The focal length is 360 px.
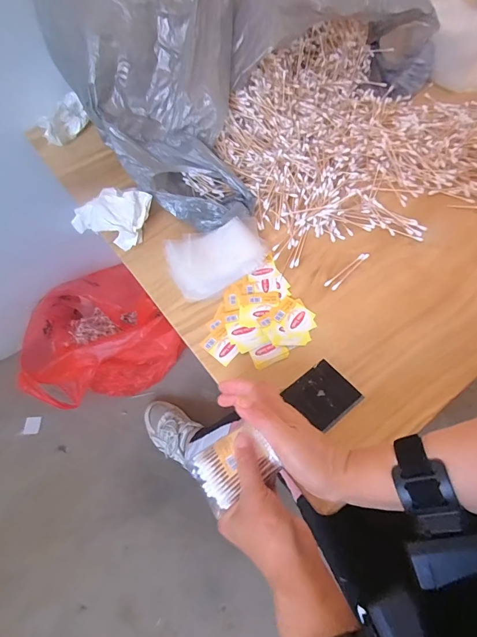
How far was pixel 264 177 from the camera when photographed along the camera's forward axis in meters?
0.542

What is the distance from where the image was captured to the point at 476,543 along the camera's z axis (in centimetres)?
24.8

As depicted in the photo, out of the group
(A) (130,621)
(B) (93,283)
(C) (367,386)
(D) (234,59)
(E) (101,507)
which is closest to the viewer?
(C) (367,386)

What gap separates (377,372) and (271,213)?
0.862 feet

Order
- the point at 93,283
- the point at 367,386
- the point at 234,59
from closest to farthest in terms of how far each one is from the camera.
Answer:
the point at 367,386 → the point at 234,59 → the point at 93,283

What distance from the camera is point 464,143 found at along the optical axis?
0.536 metres

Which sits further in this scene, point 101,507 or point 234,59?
point 101,507

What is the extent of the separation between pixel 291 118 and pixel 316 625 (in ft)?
2.083

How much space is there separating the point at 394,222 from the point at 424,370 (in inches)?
8.37

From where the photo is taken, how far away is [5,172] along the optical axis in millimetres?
961

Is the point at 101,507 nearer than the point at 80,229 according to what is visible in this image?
No

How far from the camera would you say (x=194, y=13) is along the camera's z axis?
0.491 metres

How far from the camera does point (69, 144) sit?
645 mm

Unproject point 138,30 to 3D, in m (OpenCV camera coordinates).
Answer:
(-0.131, -0.377, 0.477)

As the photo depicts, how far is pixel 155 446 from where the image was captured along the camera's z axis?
2.944 feet

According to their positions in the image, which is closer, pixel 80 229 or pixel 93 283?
pixel 80 229

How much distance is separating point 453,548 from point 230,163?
514 millimetres

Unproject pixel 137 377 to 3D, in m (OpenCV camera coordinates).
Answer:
(-0.268, 0.155, 0.959)

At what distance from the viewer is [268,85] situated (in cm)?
57.5

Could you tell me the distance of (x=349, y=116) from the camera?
23.29 inches

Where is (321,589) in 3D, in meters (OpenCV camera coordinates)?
(0.061, 0.200, 0.268)

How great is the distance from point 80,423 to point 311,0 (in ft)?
3.239

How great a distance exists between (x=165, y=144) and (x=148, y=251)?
0.155 meters
